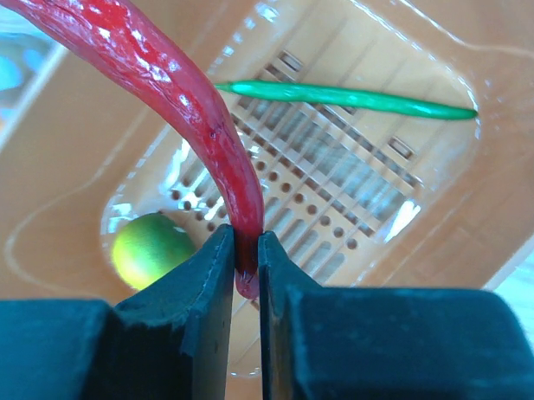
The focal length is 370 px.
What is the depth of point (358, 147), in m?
0.33
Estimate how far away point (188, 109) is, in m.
0.12
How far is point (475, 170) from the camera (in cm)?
30.3
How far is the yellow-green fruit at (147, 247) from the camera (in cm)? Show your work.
Actual span: about 6.2 cm
Edge pixels: (116, 269), (178, 227)
Apparent span = sqrt((178 - 116)^2 + (269 - 227)^2) = 75 px
Depth = focal length * actual span / apparent span = 370 * 6.2 / 75 = 30.6 cm
